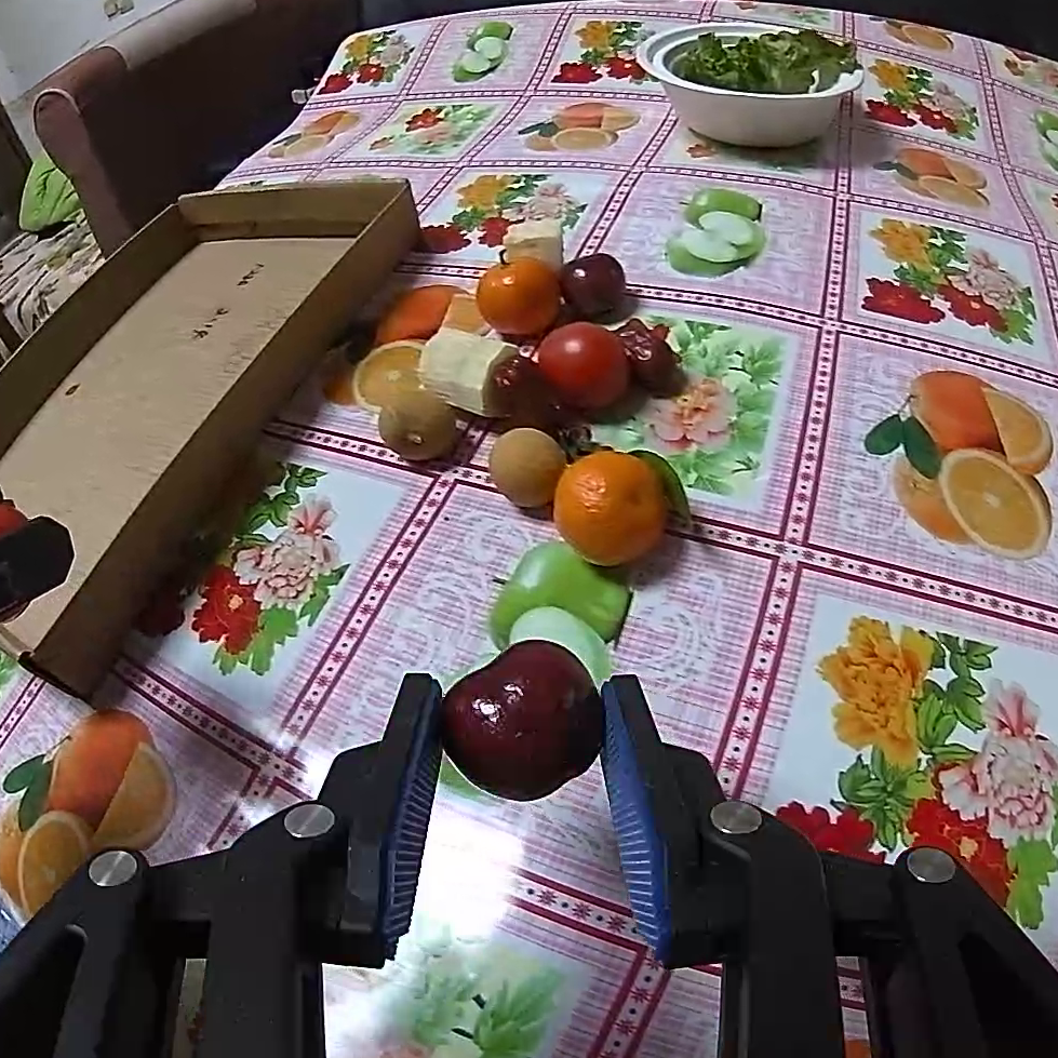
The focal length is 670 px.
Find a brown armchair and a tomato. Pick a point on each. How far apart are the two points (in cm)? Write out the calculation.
Brown armchair: pixel (147, 117), depth ≈ 107.8 cm
Tomato: pixel (585, 361), depth ≈ 23.4 cm
Offset across the image ≈ 115.9 cm
Depth offset = 107.8 - 23.4 = 84.4 cm
Distance = sqrt(offset across the image^2 + depth offset^2) = sqrt(115.9^2 + 84.4^2) = 143.4 cm
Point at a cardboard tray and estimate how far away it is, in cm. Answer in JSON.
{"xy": [117, 425], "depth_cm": 30.1}
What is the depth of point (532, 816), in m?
0.17
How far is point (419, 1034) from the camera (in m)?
0.13
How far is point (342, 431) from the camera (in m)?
0.27
